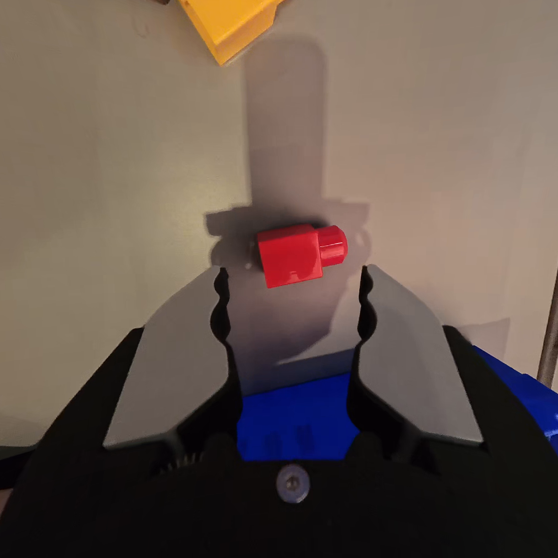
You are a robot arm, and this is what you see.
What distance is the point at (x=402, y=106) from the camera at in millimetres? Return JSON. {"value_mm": 186}
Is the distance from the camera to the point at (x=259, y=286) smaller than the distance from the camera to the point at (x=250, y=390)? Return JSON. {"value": true}
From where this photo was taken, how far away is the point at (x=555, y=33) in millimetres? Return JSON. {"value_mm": 179}
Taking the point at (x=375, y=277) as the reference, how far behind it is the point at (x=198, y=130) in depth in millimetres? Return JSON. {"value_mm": 67}
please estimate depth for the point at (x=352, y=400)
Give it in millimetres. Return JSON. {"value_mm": 75}
